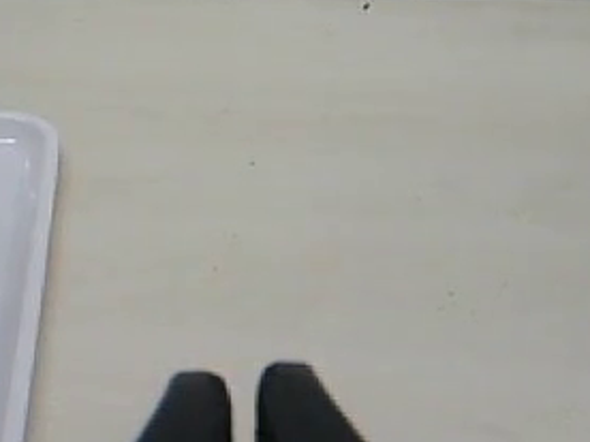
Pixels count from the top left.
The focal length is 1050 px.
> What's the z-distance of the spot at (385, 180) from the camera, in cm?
Relative to the camera, the spot at (385, 180) sits at a depth of 53.4 cm.
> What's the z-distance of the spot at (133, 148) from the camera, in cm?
Relative to the camera, the spot at (133, 148) sits at a depth of 54.1 cm.
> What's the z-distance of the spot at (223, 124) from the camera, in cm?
Relative to the camera, the spot at (223, 124) sits at a depth of 56.8 cm.
